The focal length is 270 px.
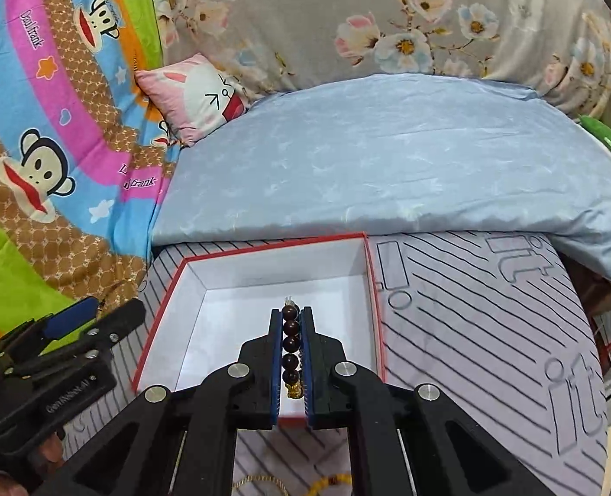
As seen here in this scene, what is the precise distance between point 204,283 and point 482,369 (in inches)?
13.82

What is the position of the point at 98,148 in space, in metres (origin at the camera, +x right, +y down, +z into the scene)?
(-0.509, -0.252, 0.484)

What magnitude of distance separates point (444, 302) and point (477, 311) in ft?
0.131

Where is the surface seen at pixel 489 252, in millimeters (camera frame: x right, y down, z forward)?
(237, 5, 288)

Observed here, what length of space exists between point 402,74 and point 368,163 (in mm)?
691

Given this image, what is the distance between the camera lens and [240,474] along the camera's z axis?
0.175m

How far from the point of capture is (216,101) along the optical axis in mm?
820

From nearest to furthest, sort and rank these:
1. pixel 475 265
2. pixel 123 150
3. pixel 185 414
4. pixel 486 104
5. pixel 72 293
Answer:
pixel 185 414 → pixel 475 265 → pixel 72 293 → pixel 123 150 → pixel 486 104

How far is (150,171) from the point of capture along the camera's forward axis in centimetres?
56.0

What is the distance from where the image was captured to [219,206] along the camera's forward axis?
0.446 metres

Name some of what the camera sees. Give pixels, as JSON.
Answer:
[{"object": "gold charm", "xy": [292, 391]}]

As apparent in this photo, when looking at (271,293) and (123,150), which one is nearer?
(271,293)

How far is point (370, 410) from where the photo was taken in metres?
0.057

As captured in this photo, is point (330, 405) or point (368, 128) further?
point (368, 128)

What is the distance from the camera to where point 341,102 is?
762mm

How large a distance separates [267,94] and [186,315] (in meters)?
0.986

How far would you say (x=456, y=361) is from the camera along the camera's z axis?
211mm

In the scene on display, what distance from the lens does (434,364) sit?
21.6 cm
